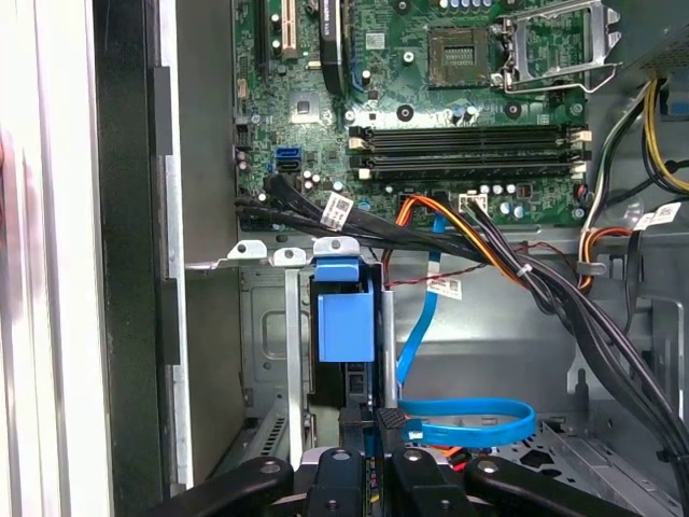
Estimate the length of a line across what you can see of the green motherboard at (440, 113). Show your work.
True size ≈ 24.4 cm
Opposite edges: (236, 113), (585, 113)
Size in the image = 585 - 236 = 349 px
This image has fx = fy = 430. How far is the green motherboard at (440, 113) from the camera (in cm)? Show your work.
Depth = focal length * true size / size in the image = 430 * 24.4 / 349 = 30.1 cm
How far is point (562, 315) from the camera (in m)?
0.235
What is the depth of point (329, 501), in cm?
9.0
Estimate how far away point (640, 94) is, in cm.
28.5
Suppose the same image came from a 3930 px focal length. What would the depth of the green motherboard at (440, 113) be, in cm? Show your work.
Depth = focal length * true size / size in the image = 3930 * 24.4 / 349 = 274.8 cm
